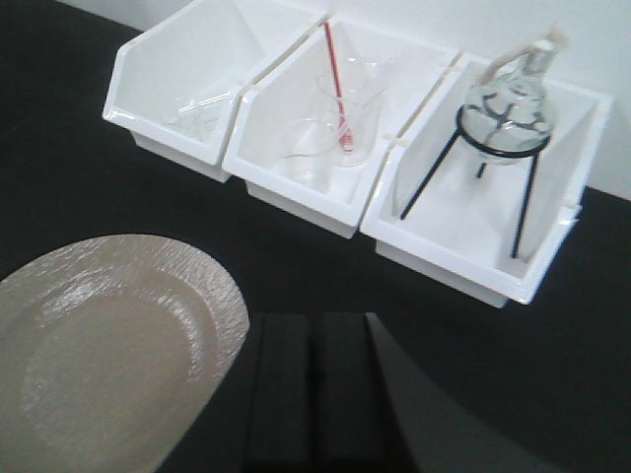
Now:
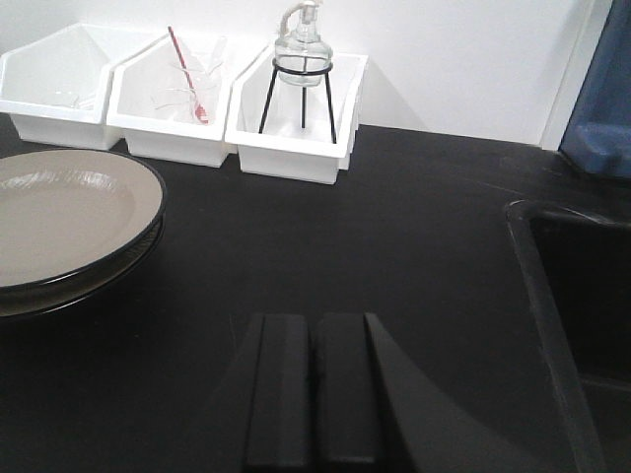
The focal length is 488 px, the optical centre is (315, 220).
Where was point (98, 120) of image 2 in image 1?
[213, 161]
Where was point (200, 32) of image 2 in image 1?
[368, 20]
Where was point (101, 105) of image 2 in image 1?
[219, 143]
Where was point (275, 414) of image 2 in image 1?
on the gripper
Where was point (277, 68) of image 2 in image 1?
[460, 132]
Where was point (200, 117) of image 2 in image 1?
[344, 147]
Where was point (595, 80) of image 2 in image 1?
out of view
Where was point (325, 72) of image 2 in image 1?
[535, 152]
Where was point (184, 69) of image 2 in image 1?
[336, 81]
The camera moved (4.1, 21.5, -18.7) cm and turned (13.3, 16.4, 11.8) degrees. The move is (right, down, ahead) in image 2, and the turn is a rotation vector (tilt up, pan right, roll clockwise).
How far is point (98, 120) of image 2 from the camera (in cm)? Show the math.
Match in image 1: (213, 161)
Lens distortion: small
With the camera's turn undone = (213, 161) rotated by (-13.3, -16.4, -11.8) degrees = (54, 315)
Shift in y = 315 - 120 = 195 px
Pixels from centre = 315 - 220 = 95 px
Depth = (focal length * move down - pixels from centre * move ahead) / shift = (488 * 21.5 - 95 * (-18.7)) / 195 = (10492 - (-1776.5)) / 195 = 12268.5 / 195 = 62.9 cm
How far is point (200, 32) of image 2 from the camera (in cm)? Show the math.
Match in image 1: (368, 20)
Lens distortion: small
With the camera's turn undone = (368, 20) rotated by (-13.3, -16.4, -11.8) degrees = (199, 148)
Shift in y = 148 - 32 = 116 px
Pixels from centre = 148 - 220 = -72 px
Depth = (focal length * move down - pixels from centre * move ahead) / shift = (488 * 21.5 - (-72) * (-18.7)) / 116 = (10492 - 1346.4) / 116 = 9145.6 / 116 = 78.8 cm
